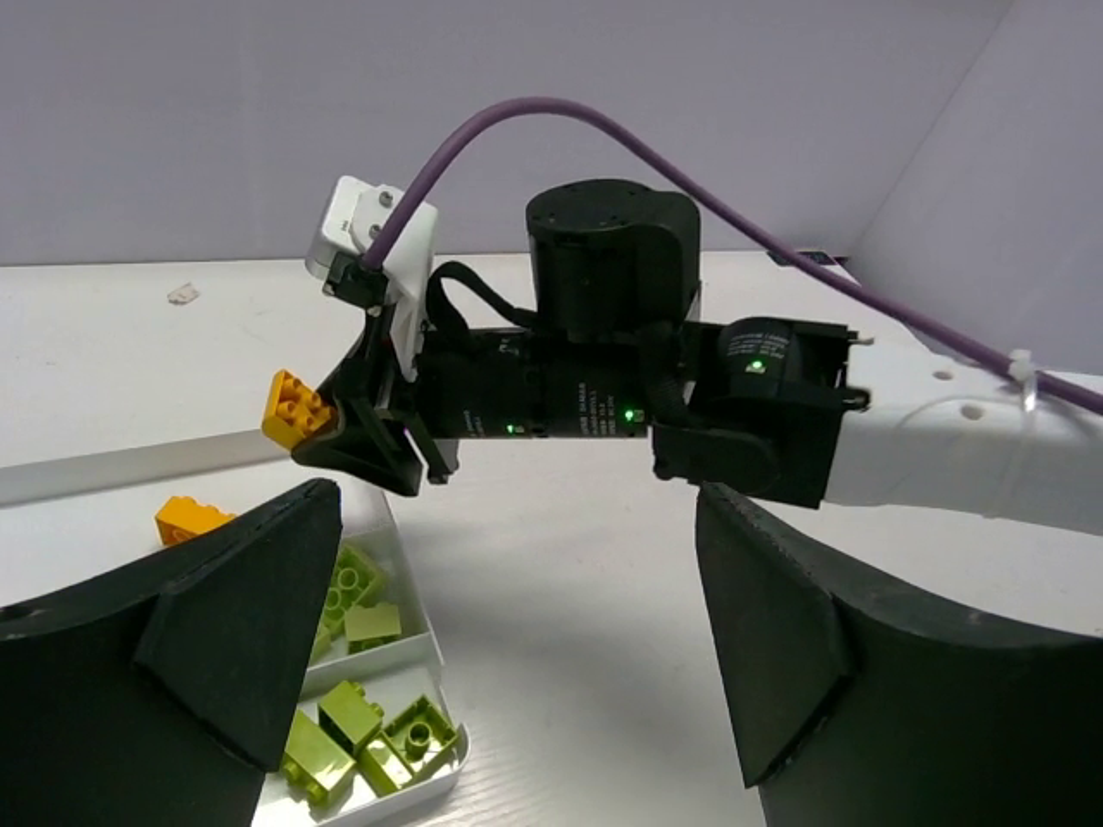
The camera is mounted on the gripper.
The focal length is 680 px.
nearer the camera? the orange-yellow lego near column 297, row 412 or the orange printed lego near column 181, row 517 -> The orange-yellow lego.
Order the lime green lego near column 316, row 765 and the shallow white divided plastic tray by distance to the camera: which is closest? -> The lime green lego.
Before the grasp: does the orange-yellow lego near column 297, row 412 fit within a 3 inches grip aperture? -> Yes.
